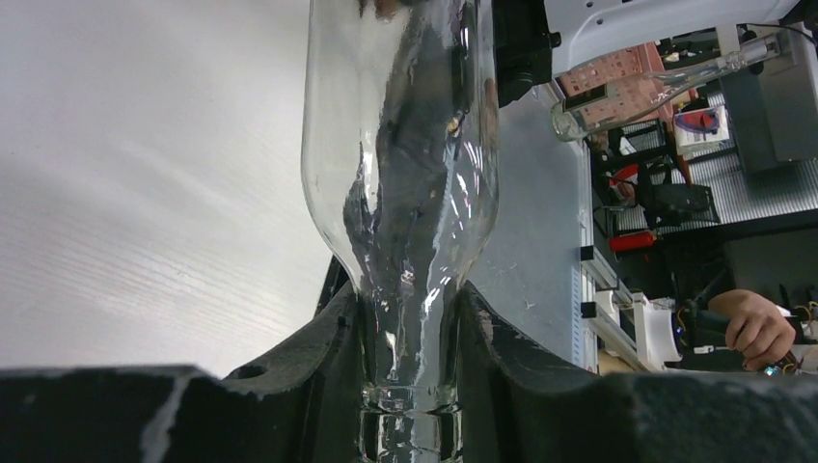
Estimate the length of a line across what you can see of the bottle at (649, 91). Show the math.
Real span ≈ 42.2 cm
Opposite edges: (553, 124), (778, 49)
Span in the image = √((778 - 553)² + (124 - 49)²) = 237 px
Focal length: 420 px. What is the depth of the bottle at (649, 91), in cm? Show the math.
Depth = focal length × real span / span in the image = 420 × 42.2 / 237 = 74.8 cm
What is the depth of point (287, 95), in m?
0.331
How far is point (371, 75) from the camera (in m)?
0.112
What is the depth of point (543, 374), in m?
0.068
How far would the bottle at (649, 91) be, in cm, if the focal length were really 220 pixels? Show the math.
Depth = focal length × real span / span in the image = 220 × 42.2 / 237 = 39.2 cm
